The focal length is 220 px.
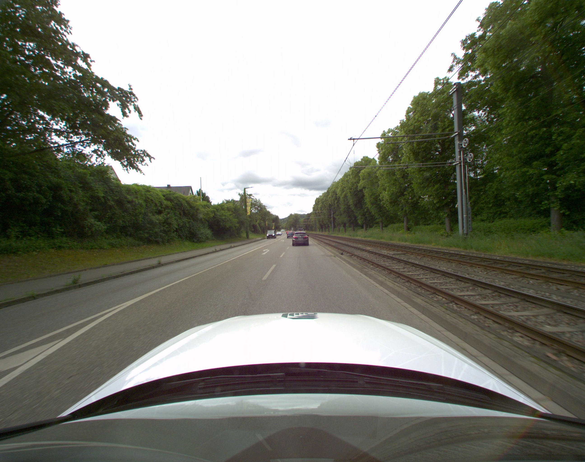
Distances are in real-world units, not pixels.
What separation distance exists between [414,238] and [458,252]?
20.7 ft

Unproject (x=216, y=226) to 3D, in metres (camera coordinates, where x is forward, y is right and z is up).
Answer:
(32.20, -11.76, 0.40)

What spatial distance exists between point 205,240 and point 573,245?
97.9ft

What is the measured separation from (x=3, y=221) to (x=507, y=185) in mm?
26917

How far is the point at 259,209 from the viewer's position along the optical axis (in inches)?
2861

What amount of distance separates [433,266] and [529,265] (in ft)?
10.3

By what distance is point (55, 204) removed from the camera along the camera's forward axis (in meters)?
12.0

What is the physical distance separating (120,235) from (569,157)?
26626 mm

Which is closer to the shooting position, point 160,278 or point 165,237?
point 160,278

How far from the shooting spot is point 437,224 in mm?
22742

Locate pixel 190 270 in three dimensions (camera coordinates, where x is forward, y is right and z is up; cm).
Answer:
(967, -467, -179)

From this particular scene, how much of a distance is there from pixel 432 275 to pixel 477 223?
13.4m

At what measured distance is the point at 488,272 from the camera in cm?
732

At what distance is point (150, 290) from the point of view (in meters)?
6.31

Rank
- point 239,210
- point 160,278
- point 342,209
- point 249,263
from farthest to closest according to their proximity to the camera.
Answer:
1. point 342,209
2. point 239,210
3. point 249,263
4. point 160,278

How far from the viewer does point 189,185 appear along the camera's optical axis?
5453cm

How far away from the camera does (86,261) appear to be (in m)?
11.5

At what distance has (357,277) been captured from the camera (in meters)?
6.96

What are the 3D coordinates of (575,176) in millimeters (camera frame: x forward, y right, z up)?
(9760, 12449, 2354)

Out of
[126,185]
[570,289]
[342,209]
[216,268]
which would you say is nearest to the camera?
[570,289]

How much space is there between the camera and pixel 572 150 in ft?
32.1

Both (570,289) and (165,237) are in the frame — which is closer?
(570,289)

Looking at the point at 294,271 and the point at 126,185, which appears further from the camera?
the point at 126,185
